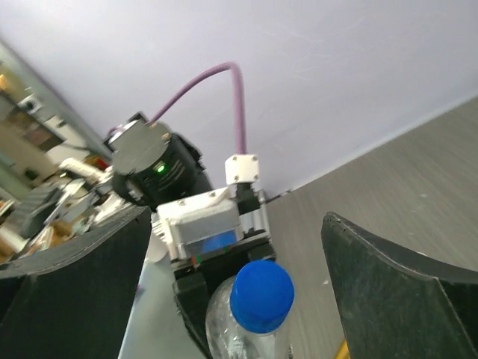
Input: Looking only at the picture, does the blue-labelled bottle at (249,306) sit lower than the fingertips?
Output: Yes.
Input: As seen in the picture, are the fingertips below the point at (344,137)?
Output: Yes.
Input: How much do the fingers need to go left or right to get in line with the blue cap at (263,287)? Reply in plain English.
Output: Taken left-right from the claw, the blue cap at (263,287) is located 1.4 cm right.
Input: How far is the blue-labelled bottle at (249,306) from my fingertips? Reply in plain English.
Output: The straight-line distance between the gripper tips and the blue-labelled bottle at (249,306) is 4.4 cm.
